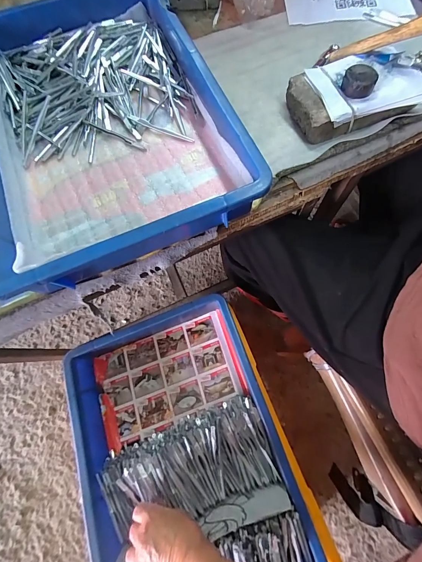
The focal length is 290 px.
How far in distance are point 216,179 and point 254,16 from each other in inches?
12.30

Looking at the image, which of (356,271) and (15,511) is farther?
(15,511)

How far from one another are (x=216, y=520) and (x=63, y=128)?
0.579 metres

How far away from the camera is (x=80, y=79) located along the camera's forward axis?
0.366 metres

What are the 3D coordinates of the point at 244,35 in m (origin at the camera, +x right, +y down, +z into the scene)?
(0.054, -0.401, 0.402)

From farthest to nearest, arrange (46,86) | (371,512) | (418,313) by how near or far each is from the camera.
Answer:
(371,512)
(46,86)
(418,313)

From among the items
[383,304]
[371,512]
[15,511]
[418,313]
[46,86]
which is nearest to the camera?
[418,313]

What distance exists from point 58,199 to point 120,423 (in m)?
0.395

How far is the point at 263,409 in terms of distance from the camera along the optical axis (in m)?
0.500

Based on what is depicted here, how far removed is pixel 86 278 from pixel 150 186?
0.434 feet

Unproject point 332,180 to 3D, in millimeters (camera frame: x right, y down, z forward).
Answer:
(163, -139, 361)

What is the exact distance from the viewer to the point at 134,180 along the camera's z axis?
356 millimetres

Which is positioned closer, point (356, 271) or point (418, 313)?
point (418, 313)

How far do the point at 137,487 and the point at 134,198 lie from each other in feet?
1.359

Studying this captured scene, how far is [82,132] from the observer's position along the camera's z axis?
0.376 metres

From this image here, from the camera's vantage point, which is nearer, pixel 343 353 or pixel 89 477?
pixel 343 353

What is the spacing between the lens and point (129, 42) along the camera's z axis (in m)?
0.384

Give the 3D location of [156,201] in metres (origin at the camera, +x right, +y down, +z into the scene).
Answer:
(-0.066, -0.103, 0.348)

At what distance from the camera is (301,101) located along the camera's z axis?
0.323 m

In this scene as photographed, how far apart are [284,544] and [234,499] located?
0.270 ft

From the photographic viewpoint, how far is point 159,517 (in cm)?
41.1

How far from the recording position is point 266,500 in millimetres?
472

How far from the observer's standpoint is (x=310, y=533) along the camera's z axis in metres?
0.442
